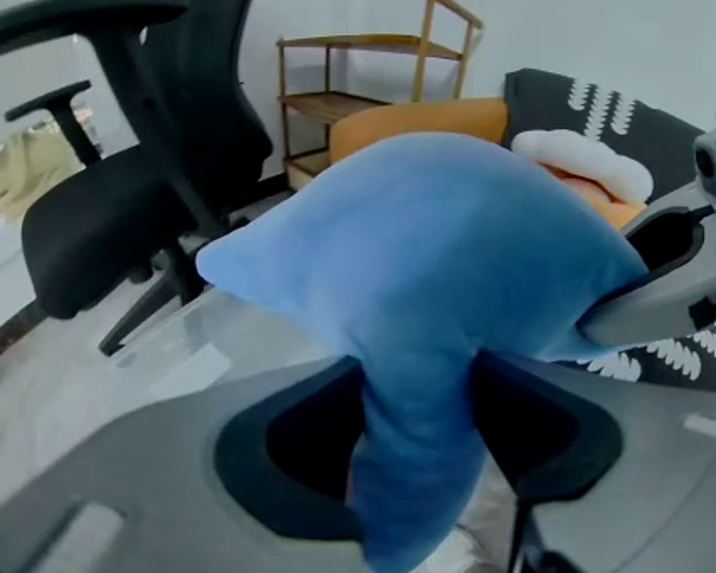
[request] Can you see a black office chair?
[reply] Yes, on the left
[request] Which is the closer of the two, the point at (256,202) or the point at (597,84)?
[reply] Between the point at (256,202) and the point at (597,84), the one closer to the camera is the point at (597,84).
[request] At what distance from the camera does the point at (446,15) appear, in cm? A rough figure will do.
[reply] The range from the camera to the point at (446,15) is 51 centimeters.
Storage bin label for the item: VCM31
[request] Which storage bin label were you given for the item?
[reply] The storage bin label is VCM31.
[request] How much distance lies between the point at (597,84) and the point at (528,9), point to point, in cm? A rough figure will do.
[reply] distance from the point at (597,84) to the point at (528,9) is roughly 31 centimeters
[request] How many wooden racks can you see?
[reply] One
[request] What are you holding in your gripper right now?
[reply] A soft blue cushion
